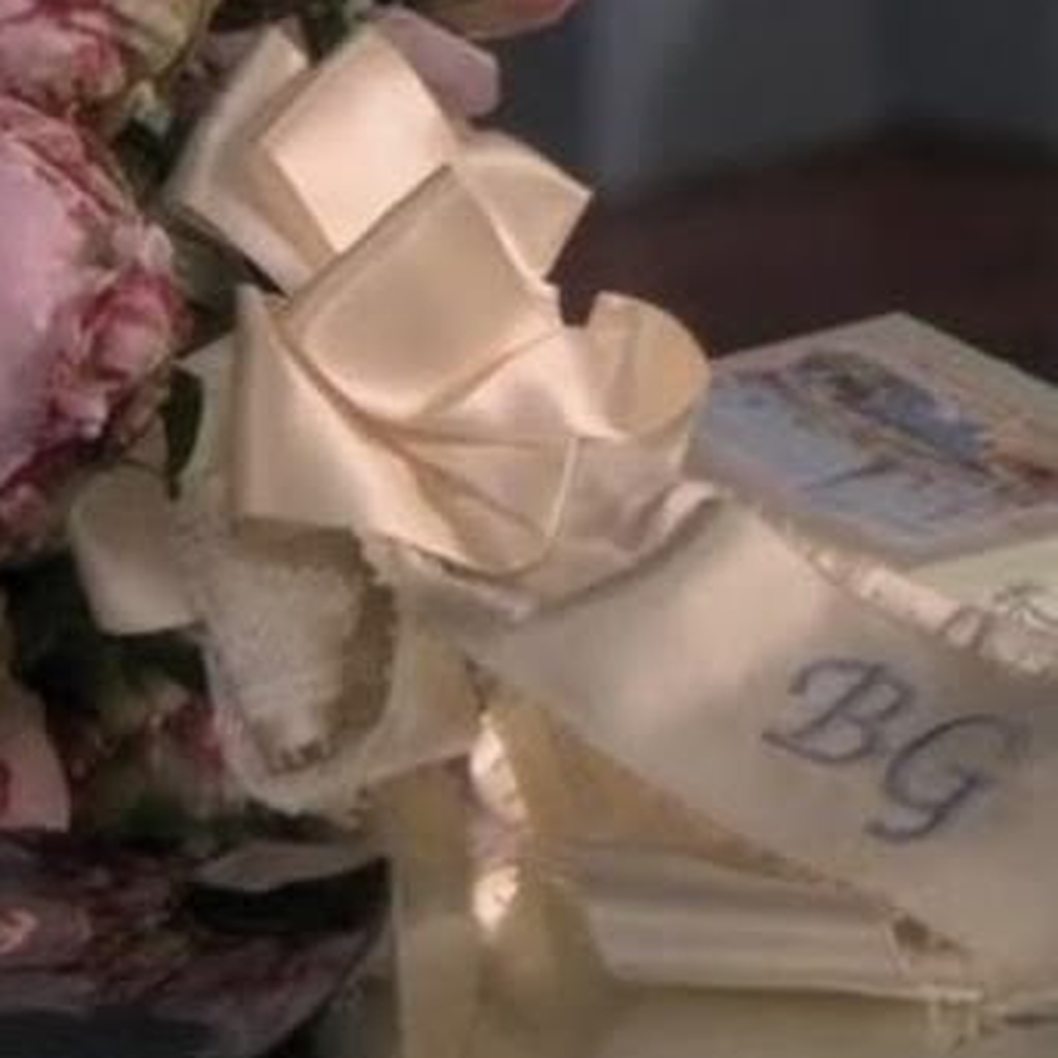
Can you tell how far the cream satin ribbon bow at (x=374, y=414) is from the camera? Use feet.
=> 5.1 feet.
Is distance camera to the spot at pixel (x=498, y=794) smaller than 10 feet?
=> Yes.
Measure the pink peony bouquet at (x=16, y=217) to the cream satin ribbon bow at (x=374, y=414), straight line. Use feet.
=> 0.3 feet.
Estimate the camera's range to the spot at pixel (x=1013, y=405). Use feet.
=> 5.9 feet.
